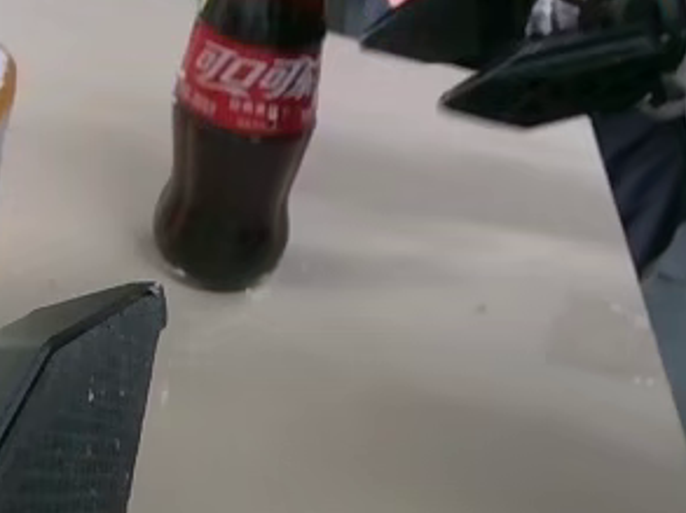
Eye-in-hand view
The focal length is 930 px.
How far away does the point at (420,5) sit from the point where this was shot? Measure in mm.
387
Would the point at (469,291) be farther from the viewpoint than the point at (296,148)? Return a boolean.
true
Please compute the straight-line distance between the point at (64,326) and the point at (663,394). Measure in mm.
370
